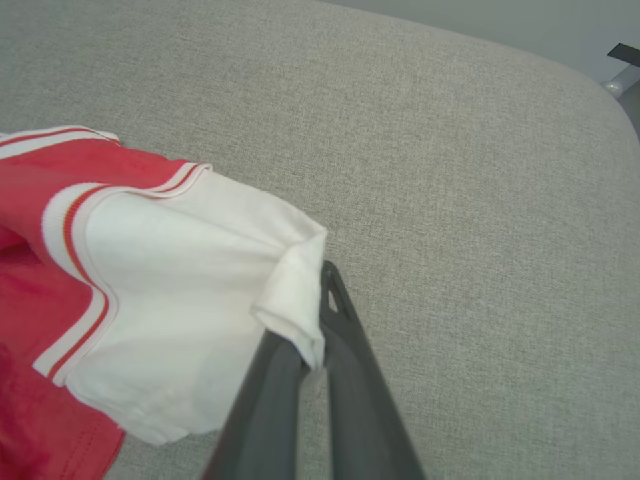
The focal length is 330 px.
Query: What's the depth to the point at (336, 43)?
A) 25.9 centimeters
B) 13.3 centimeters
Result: A
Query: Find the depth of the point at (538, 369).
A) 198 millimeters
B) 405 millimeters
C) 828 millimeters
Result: A
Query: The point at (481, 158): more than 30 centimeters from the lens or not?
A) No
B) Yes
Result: A
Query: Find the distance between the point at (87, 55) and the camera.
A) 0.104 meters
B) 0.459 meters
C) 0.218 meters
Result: C
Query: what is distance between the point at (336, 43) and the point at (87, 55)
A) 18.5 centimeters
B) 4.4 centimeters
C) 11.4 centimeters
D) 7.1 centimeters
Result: A
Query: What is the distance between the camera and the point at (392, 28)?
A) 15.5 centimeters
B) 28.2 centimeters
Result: B
